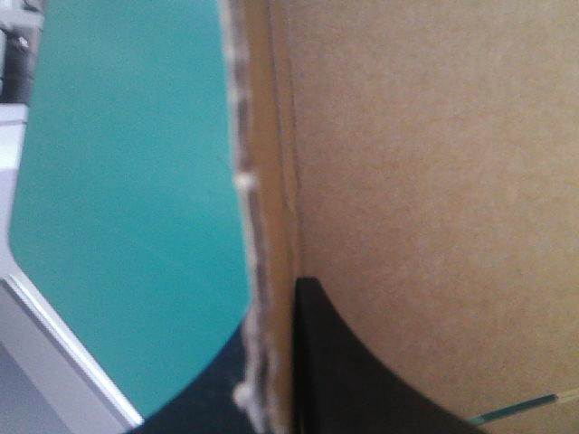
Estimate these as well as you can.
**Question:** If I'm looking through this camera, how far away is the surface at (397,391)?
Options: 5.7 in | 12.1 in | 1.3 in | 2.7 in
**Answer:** 2.7 in

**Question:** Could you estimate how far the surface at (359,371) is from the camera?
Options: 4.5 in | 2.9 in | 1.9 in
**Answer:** 2.9 in

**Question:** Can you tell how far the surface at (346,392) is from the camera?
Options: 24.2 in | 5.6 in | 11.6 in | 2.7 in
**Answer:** 2.7 in

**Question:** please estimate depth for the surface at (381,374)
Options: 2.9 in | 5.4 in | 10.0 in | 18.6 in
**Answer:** 2.9 in

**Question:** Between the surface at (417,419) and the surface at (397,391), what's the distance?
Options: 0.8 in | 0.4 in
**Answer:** 0.4 in

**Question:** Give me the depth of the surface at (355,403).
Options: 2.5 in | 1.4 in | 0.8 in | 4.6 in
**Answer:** 2.5 in

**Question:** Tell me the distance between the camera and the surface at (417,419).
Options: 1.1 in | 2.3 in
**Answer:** 2.3 in

